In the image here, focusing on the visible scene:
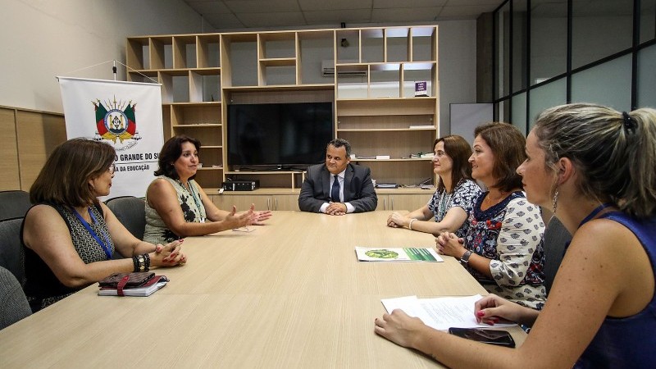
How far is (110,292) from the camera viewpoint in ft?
4.67

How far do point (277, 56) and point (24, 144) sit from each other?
4.32m

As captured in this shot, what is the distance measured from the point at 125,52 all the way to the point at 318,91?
2396 mm

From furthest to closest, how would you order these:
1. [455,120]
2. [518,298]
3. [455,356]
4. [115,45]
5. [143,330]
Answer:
[455,120], [115,45], [518,298], [143,330], [455,356]

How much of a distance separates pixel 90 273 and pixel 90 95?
2614mm

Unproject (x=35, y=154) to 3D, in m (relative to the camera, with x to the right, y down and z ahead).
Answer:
(-2.44, -0.25, 3.30)

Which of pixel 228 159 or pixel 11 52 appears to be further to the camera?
pixel 228 159

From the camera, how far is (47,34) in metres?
3.44

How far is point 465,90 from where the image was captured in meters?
6.52

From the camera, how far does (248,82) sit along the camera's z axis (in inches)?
266

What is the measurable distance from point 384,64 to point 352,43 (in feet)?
6.01

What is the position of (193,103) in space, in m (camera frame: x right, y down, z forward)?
(-1.72, -1.03, 5.04)

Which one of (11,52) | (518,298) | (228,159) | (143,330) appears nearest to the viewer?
(143,330)

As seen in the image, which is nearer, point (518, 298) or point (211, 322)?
point (211, 322)

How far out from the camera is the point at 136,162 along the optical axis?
396 cm

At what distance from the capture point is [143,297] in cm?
141

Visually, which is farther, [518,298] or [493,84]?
[493,84]

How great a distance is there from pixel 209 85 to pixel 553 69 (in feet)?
16.4

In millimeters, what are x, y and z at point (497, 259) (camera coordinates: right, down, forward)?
(737, 327, 1726)

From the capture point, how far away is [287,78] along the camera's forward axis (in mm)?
6633

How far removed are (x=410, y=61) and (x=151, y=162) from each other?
3198 mm

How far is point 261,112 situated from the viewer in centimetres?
529

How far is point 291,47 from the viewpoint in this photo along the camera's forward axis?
664 cm
